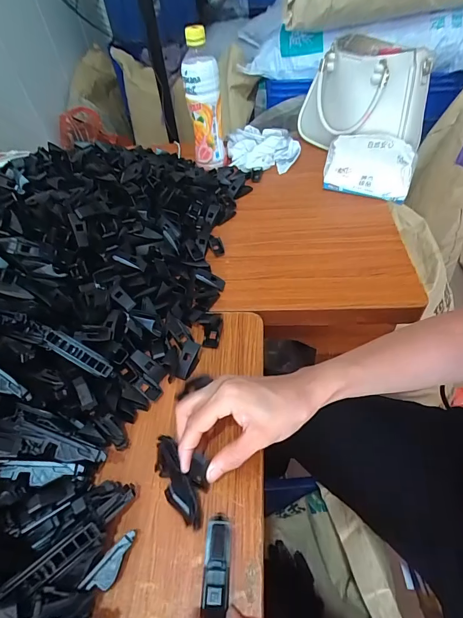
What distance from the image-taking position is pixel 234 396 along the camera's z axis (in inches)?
11.16

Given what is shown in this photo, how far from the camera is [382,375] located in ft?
1.08

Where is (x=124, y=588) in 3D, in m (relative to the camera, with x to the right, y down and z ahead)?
(-0.081, 0.212, 0.267)

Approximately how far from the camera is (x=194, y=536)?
0.931 ft

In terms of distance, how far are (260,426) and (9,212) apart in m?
0.39

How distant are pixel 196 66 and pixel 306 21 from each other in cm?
47.3

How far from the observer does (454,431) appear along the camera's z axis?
1.483 ft

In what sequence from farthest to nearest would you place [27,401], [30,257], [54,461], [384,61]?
1. [384,61]
2. [30,257]
3. [27,401]
4. [54,461]

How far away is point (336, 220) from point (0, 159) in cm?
69.3

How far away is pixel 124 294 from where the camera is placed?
40.9 cm

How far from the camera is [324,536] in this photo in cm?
55.5

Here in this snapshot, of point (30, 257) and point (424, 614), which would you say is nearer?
point (30, 257)

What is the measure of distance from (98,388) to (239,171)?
0.47 meters

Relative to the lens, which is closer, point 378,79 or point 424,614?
point 424,614

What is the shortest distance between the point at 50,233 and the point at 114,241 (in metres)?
0.07

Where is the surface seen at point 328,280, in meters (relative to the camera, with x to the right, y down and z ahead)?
(0.127, -0.038, 0.463)

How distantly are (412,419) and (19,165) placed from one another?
673 millimetres

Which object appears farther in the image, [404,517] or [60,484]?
[404,517]

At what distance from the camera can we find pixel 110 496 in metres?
0.29

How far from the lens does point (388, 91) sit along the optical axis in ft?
1.80

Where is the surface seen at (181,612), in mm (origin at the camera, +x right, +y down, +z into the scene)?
(-36, 219, 255)

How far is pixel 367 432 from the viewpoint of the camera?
481 millimetres

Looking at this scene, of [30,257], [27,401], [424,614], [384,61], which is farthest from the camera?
[384,61]
